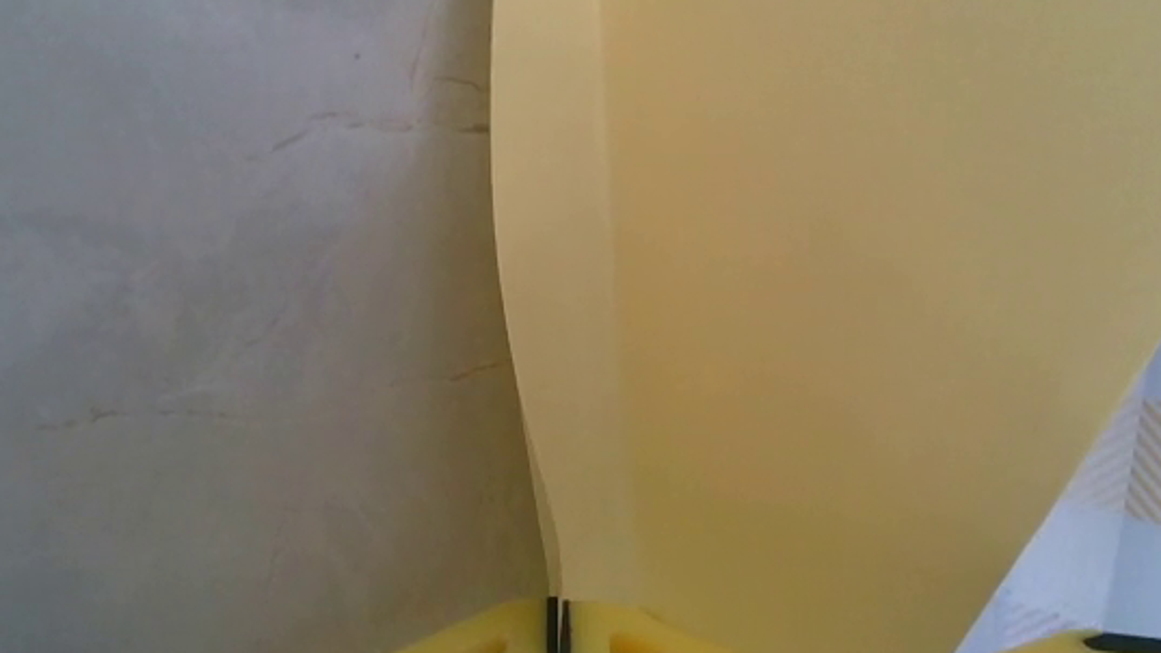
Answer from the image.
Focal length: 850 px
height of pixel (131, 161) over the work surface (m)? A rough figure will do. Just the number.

0.00

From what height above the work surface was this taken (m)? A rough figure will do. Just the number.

0.07

